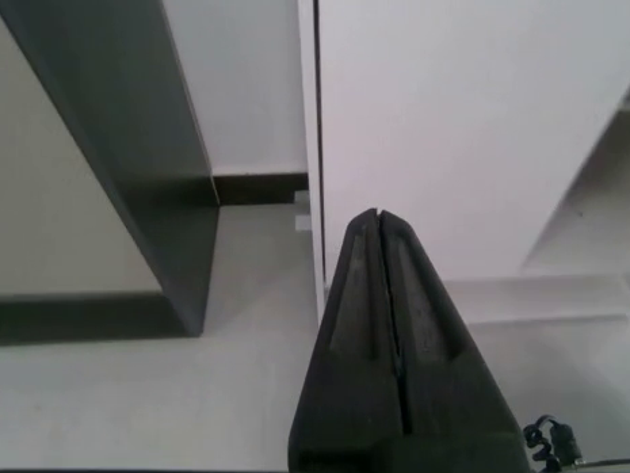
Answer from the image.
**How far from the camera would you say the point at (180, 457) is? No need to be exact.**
The estimated depth of the point at (180, 457) from the camera is 56 cm.

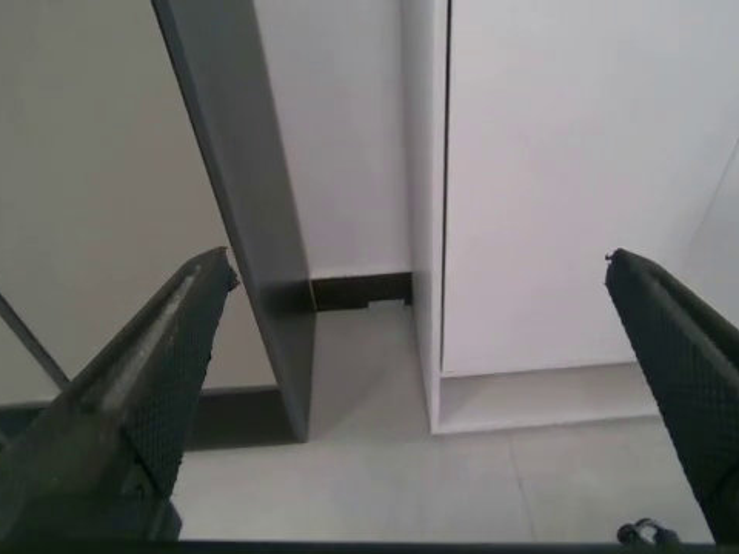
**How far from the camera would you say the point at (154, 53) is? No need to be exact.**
The estimated depth of the point at (154, 53) from the camera is 36 cm.

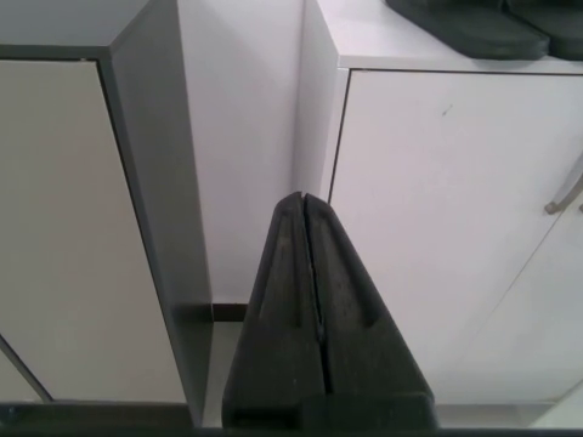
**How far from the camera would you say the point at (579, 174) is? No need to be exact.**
The estimated depth of the point at (579, 174) from the camera is 39 cm.

